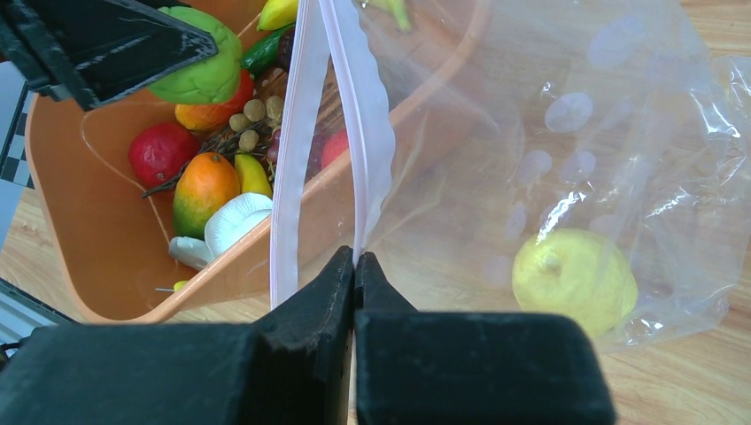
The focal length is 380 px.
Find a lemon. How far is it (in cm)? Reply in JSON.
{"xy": [572, 276], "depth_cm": 27.0}
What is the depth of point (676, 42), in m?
0.311
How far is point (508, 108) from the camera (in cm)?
34.2
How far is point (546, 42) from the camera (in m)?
0.341
